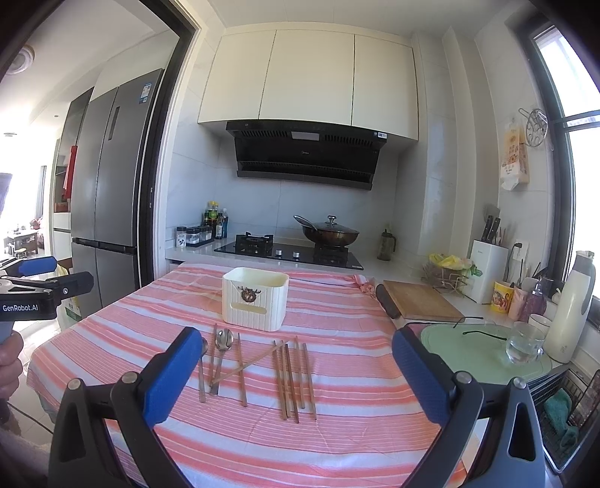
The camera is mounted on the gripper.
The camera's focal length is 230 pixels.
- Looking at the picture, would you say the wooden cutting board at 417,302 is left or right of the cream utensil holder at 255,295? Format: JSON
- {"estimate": "right"}
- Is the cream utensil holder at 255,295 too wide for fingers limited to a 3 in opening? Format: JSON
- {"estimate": true}
